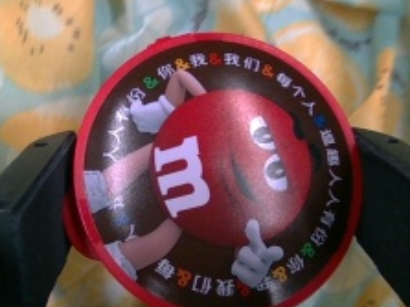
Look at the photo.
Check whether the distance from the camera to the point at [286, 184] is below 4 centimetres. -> No
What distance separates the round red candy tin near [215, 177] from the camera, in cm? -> 8.8 centimetres
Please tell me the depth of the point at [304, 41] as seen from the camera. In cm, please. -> 17.1 centimetres
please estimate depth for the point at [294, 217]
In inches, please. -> 3.5 inches
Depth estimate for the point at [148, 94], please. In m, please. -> 0.087 metres
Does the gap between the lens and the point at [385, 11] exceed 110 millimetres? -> Yes
